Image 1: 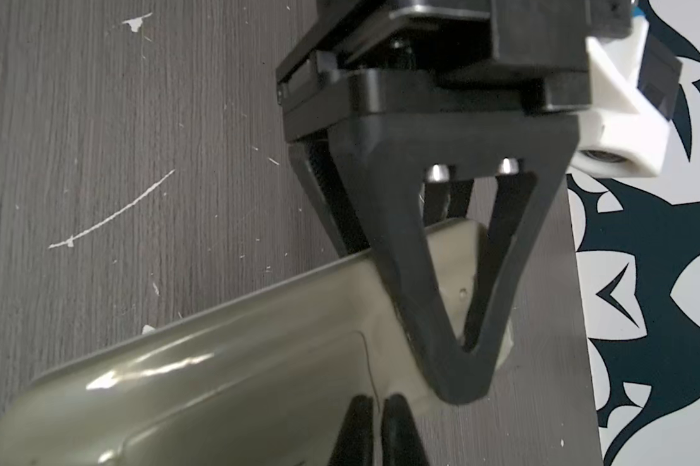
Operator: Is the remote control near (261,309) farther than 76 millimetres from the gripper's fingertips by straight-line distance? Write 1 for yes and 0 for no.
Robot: 0
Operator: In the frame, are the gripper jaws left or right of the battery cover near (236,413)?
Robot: Right.
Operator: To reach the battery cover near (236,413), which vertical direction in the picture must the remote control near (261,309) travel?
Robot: Down.
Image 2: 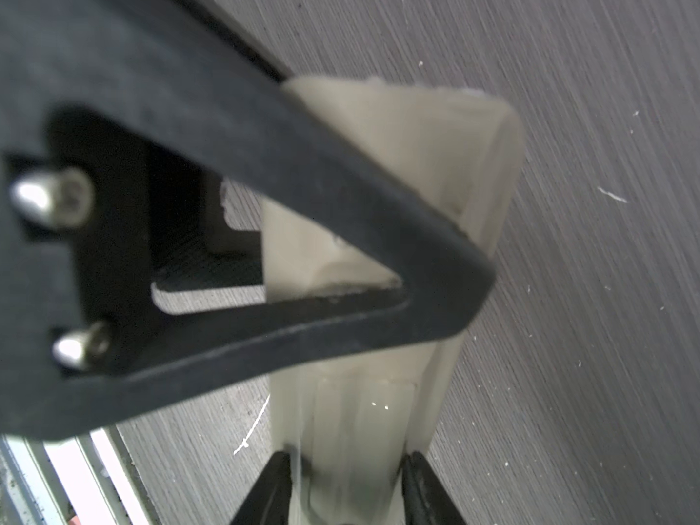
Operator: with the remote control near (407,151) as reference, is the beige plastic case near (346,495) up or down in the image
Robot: Down.
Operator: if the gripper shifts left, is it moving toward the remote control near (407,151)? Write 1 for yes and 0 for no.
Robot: 0
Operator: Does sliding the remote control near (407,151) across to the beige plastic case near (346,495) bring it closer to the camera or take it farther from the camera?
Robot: Farther.
